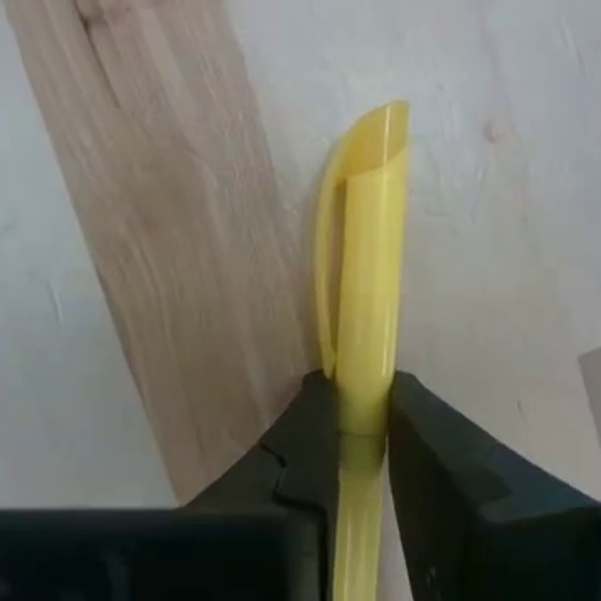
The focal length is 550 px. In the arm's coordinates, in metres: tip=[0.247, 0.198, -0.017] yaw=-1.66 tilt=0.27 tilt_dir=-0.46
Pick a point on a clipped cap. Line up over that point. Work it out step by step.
Clipped cap: pixel (363, 388)
Going straight down, the gripper lands at: (358, 396)
Error right in the picture ≈ -0.001 m
Error up in the picture ≈ 0.005 m
Picture right, in the arm's axes = (cos(yaw), sin(yaw)) = (cos(-1.66), sin(-1.66)) = (-0.089, -0.996)
Picture up, in the arm's axes = (-sin(yaw), cos(yaw)) = (0.996, -0.089)
Move = error right × picture right + error up × picture up = -0.001 × (-0.089, -0.996) + 0.005 × (0.996, -0.089) = (0.005, 0.001) m
Goal = tip + move = (0.247, 0.198) + (0.005, 0.001) = (0.252, 0.199) m
Length of the move = √(0.005² + 0.001²) = 0.005 m
Lined up before moving (within 0.02 m)? 0.005 < 0.02, so yes
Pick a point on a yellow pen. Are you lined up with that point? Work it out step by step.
Yellow pen: pixel (371, 251)
Going straight down, the gripper lands at: (358, 396)
Error right in the picture ≈ 0.000 m
Error up in the picture ≈ 0.029 m
Picture right, in the arm's axes = (cos(yaw), sin(yaw)) = (cos(-1.66), sin(-1.66)) = (-0.089, -0.996)
Picture up, in the arm's axes = (-sin(yaw), cos(yaw)) = (0.996, -0.089)
Move = error right × picture right + error up × picture up = 0.000 × (-0.089, -0.996) + 0.029 × (0.996, -0.089) = (0.029, -0.003) m
Goal = tip + move = (0.247, 0.198) + (0.029, -0.003) = (0.276, 0.195) m
Length of the move = √(0.029² + (-0.003)²) = 0.029 m
Lined up (within 0.02 m)? 0.029 ≥ 0.02, so no
